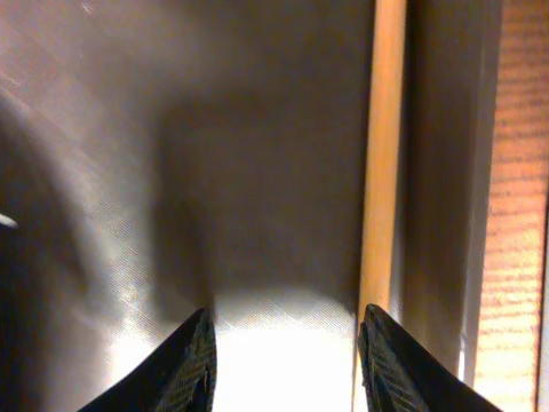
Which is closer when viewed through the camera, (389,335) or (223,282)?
(389,335)

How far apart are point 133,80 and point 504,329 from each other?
0.128m

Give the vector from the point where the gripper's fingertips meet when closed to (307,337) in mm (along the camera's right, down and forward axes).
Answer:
(8, 4, 12)

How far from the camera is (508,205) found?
0.105 m

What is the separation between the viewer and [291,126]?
0.315ft

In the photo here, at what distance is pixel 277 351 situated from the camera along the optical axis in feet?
0.353

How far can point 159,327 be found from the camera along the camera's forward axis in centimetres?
10.4

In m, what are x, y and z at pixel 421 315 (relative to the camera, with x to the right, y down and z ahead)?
(0.041, 0.030, 0.103)

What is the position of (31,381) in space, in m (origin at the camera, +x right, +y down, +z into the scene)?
(-0.068, 0.049, 0.105)

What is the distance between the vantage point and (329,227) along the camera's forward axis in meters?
0.102

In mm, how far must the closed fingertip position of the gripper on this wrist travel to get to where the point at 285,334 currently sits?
12

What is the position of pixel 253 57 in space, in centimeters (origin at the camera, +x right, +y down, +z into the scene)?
(-0.5, -3.7, 9.2)

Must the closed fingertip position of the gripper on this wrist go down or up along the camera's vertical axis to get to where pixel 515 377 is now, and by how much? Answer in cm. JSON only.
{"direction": "down", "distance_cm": 2.0}

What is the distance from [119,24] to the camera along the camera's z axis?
3.51 inches

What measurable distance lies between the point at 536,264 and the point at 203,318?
0.323ft

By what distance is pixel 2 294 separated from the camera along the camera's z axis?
0.326 feet

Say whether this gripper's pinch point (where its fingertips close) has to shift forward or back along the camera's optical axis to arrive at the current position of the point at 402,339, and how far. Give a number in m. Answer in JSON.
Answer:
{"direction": "back", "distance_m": 0.022}

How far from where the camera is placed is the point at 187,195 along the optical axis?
0.098 m

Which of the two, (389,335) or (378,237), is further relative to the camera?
(378,237)

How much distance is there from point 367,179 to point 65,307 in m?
0.088

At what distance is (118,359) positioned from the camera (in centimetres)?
10.5

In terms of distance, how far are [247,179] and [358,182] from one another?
3.0 cm

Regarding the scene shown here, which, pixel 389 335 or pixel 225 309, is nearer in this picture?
pixel 389 335

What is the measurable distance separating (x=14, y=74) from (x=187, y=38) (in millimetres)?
42

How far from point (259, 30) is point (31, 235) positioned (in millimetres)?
78
